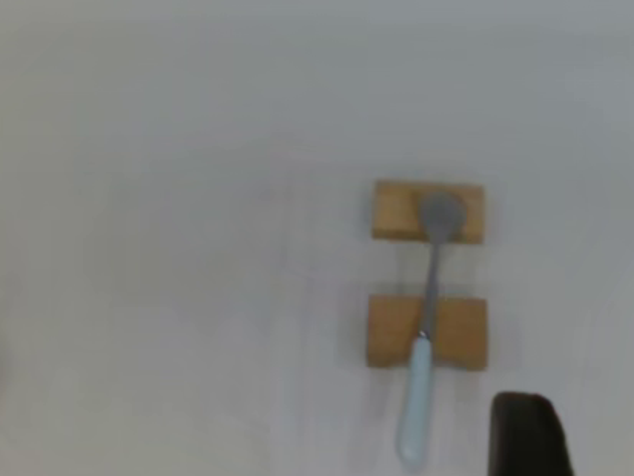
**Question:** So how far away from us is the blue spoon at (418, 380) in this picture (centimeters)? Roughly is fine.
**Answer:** The distance between the lens and the blue spoon at (418, 380) is 45 cm.

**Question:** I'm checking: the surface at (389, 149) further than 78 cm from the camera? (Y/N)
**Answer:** N.

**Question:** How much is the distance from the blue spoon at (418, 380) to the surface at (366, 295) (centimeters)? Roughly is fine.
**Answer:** The segment joining the blue spoon at (418, 380) and the surface at (366, 295) has a length of 8 cm.

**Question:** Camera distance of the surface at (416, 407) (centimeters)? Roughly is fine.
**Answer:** The distance between the lens and the surface at (416, 407) is 44 cm.

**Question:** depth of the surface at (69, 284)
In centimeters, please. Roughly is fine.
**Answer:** Seen from the camera, the surface at (69, 284) lies at a depth of 53 cm.

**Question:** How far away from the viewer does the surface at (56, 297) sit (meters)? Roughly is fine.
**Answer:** Relative to the camera, the surface at (56, 297) sits at a depth of 0.53 m.

